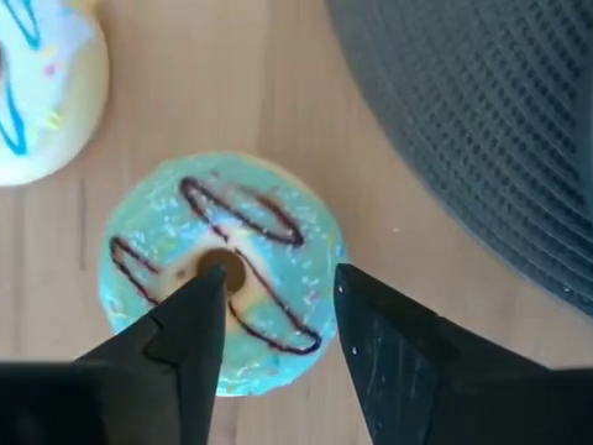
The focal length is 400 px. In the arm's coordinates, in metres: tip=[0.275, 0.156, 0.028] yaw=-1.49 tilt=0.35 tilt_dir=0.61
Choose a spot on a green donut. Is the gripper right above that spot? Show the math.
Green donut: pixel (292, 270)
Spot straight below the gripper: (287, 287)
Gap right in the image ≈ 0.000 m
Gap up in the image ≈ 0.005 m
Image right, in the arm's axes = (cos(yaw), sin(yaw)) = (cos(-1.49), sin(-1.49)) = (0.081, -0.997)
Image up, in the arm's axes = (-sin(yaw), cos(yaw)) = (0.997, 0.081)
Move = gap right × image right + gap up × image up = 0.000 × (0.081, -0.997) + 0.005 × (0.997, 0.081) = (0.005, 0.000) m
Target = tip + move = (0.275, 0.156) + (0.005, 0.000) = (0.280, 0.156) m
Distance to move = √(0.005² + 0.000²) = 0.005 m
Lined up (within 0.02 m)? 0.005 < 0.02, so yes
